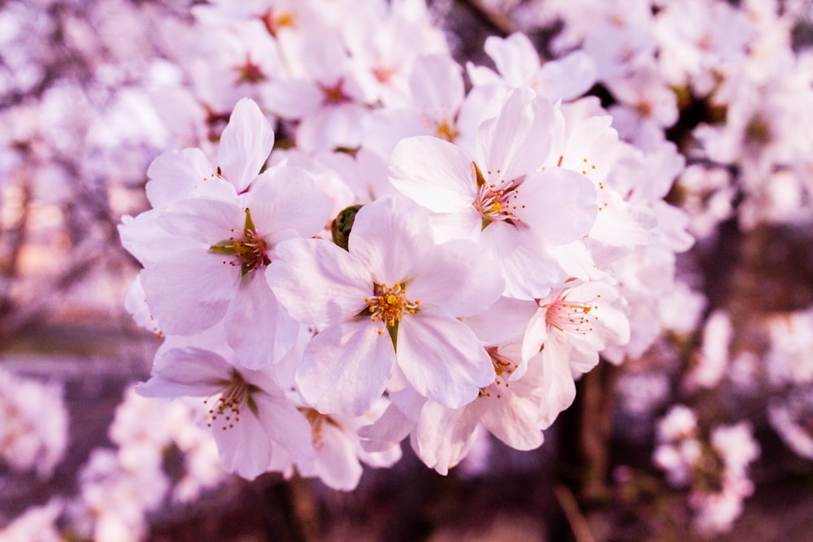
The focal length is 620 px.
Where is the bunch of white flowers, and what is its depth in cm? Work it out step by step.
Pixel: (706, 466)
Opposite edges: (674, 406), (736, 518)
Apparent span = √((736 − 674)² + (518 − 406)²) = 128 px
Real span ≈ 7.9 cm
Depth = focal length × real span / apparent span = 620 × 7.9 / 128 = 38.3 cm
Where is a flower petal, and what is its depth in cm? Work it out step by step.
Pixel: (318, 281)
Opposite edges: (271, 262), (366, 304)
Apparent span = √((366 − 271)² + (304 − 262)²) = 104 px
Real span ≈ 1.6 cm
Depth = focal length × real span / apparent span = 620 × 1.6 / 104 = 9.5 cm
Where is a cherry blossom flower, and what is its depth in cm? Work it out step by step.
Pixel: (387, 310)
Opposite edges: (267, 275), (488, 356)
Apparent span = √((488 − 267)² + (356 − 275)²) = 235 px
Real span ≈ 3.8 cm
Depth = focal length × real span / apparent span = 620 × 3.8 / 235 = 10.0 cm
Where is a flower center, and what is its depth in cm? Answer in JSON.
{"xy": [244, 249], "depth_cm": 10.4}
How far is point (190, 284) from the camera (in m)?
0.101
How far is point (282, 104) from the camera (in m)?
0.150
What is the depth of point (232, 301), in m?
0.103
